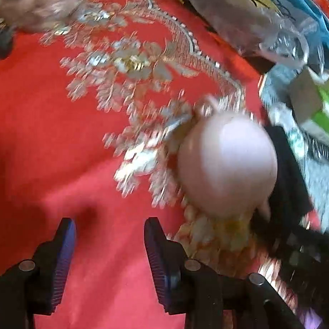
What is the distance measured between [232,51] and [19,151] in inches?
13.59

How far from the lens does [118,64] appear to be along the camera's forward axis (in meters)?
0.233

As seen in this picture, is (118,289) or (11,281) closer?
(11,281)

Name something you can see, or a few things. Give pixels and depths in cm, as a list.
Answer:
- red tablecloth (5, 132): 16.3 cm

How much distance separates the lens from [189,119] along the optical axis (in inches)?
9.33

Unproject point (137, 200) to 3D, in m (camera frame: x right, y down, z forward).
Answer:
(-0.023, 0.031, 0.191)

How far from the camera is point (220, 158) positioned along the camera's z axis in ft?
0.584

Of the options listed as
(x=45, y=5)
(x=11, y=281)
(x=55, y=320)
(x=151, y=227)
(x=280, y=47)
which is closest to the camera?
(x=11, y=281)

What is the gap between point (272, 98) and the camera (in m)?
0.334

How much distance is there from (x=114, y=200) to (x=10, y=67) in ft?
0.615

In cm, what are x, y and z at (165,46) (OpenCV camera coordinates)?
(0.9, -15.8, 27.1)

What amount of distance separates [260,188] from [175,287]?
0.140 metres

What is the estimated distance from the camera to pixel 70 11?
20.7 cm

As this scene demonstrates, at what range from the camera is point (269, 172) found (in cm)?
19.0

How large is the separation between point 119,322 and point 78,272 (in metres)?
0.058

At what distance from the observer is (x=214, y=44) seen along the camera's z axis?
317 mm

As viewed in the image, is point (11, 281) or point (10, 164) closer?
point (11, 281)

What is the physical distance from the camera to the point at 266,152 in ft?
0.636
